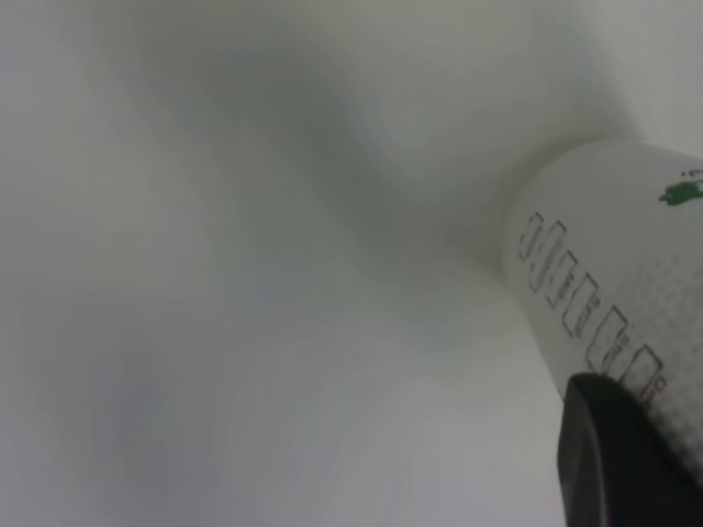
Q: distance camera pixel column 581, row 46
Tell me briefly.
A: Estimated at 22.5 cm.
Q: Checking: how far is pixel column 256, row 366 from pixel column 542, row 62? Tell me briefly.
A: About 14.3 cm apart.
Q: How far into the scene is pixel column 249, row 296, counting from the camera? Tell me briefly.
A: Approximately 23.4 cm.
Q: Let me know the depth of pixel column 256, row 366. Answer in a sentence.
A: The camera is 24.0 cm from pixel column 256, row 366.
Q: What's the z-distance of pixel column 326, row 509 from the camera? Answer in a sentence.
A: The camera is 25.8 cm from pixel column 326, row 509.
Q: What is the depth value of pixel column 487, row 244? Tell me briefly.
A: Approximately 23.8 cm.
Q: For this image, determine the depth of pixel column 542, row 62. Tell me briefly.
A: Estimated at 22.5 cm.
